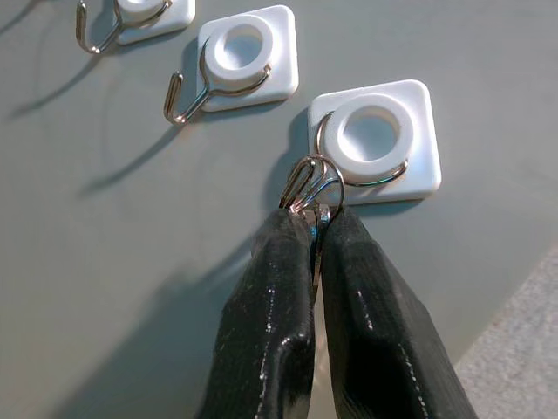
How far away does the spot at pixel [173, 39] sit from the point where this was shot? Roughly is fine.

roughly 15 cm

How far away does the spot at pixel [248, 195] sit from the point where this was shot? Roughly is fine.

roughly 13 cm

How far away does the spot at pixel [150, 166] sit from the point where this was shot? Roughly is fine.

roughly 14 cm

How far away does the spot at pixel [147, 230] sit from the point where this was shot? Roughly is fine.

roughly 13 cm

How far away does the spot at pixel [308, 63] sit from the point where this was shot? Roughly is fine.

roughly 13 cm

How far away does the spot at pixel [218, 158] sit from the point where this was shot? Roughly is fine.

roughly 13 cm

